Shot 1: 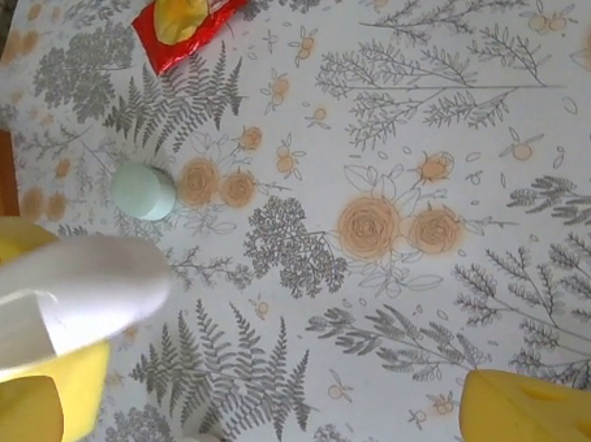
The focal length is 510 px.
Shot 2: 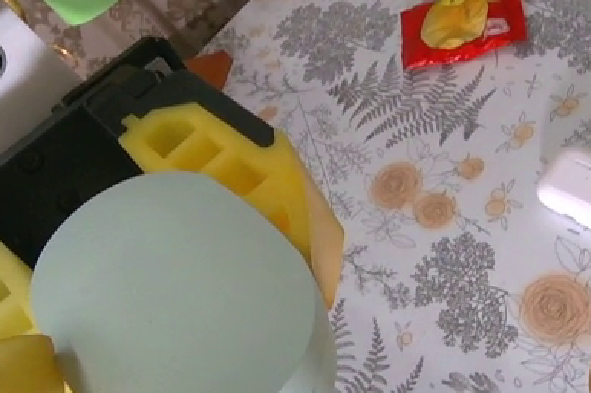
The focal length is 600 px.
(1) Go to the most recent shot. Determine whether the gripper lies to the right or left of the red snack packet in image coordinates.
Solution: Left
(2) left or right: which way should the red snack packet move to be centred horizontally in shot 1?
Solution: Right
